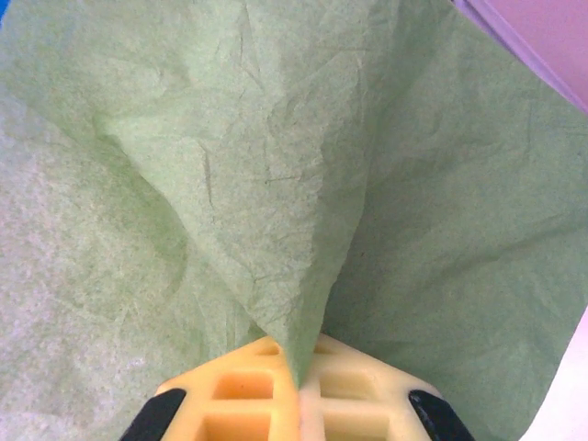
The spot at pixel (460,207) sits 127 mm from the camera.
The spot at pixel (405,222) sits 124 mm from the camera.
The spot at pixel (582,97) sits 382 mm from the camera.
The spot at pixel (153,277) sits 113 mm from the camera.
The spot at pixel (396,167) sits 124 mm from the camera.
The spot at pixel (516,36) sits 434 mm from the camera.
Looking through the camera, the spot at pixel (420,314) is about 119 mm away.
